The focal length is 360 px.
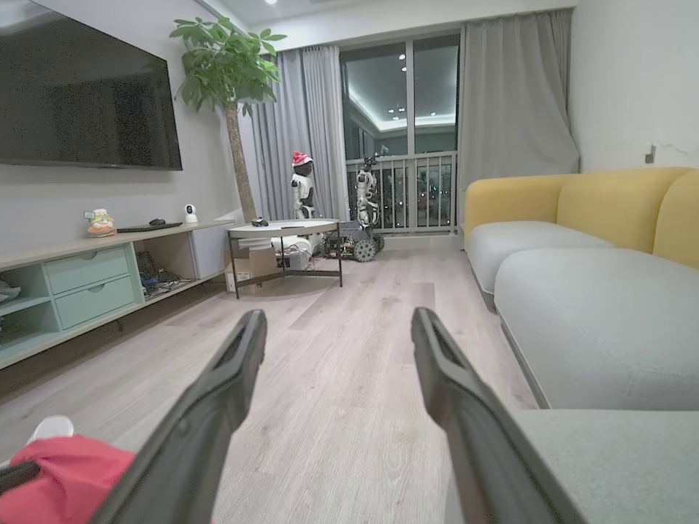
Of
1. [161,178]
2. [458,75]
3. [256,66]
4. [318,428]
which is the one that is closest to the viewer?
[318,428]

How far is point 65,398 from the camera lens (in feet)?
4.202

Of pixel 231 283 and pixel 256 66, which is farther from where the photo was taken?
pixel 256 66

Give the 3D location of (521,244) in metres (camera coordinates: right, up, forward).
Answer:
(0.801, 0.078, 1.726)

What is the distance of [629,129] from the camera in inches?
88.56

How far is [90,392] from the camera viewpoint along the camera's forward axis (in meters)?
1.323

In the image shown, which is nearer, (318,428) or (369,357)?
(318,428)

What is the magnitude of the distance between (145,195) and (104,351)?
3.470ft

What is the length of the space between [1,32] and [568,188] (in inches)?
123.17

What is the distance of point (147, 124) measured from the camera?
2.234 meters

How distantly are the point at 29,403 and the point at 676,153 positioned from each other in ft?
9.879

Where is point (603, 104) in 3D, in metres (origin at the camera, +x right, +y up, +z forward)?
(1.780, 1.103, 2.584)

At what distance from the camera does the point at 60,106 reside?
1.692 m

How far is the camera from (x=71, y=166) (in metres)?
1.742

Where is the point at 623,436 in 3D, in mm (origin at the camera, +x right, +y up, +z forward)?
(320, -205, 431)

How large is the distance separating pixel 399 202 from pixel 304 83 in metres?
1.594

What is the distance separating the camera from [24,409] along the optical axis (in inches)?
48.02

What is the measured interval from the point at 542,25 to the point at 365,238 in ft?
7.912

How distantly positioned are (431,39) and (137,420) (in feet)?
13.278

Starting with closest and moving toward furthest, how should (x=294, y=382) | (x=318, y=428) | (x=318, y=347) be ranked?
1. (x=318, y=428)
2. (x=294, y=382)
3. (x=318, y=347)

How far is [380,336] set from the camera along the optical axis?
5.454 ft

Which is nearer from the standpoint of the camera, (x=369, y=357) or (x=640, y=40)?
(x=369, y=357)

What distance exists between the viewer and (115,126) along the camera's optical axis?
6.542 feet
